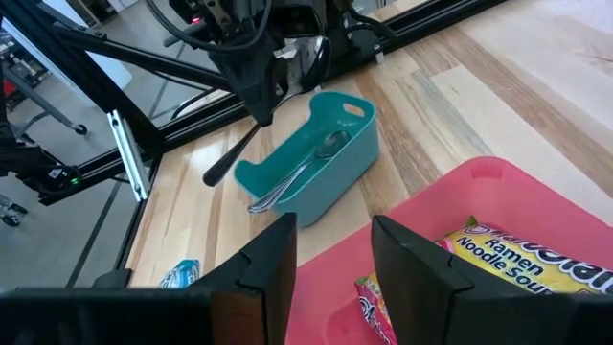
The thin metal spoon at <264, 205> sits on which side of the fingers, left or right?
left
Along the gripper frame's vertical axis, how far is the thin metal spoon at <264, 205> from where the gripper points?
down by 68 mm
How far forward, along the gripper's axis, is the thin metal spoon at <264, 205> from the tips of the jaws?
154 mm
